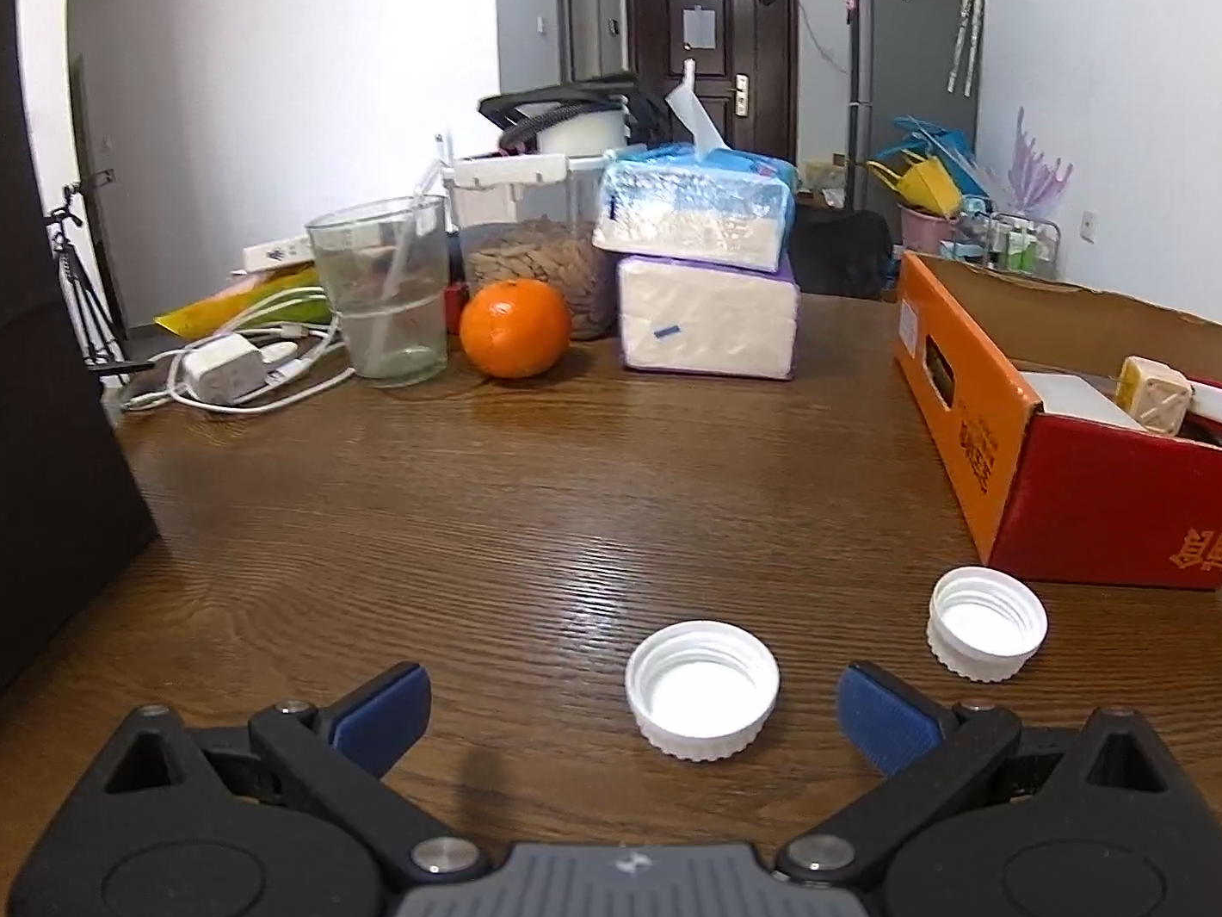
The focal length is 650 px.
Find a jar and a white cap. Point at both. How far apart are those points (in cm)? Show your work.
Jar: at (528, 244), depth ~ 38.4 cm
White cap: at (701, 690), depth ~ 17.0 cm
Gap in the image plane ~ 23.5 cm
Depth gap = 38.4 - 17.0 = 21.4 cm
Distance = sqrt(gap in the image plane**2 + depth gap**2) = sqrt(23.5**2 + 21.4**2) = 31.8 cm
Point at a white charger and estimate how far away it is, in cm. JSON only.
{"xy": [222, 369], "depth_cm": 35.4}
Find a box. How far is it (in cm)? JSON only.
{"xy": [1104, 502], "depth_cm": 18.7}
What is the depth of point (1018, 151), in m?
1.788
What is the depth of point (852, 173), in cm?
252.3
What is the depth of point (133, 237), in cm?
272.3
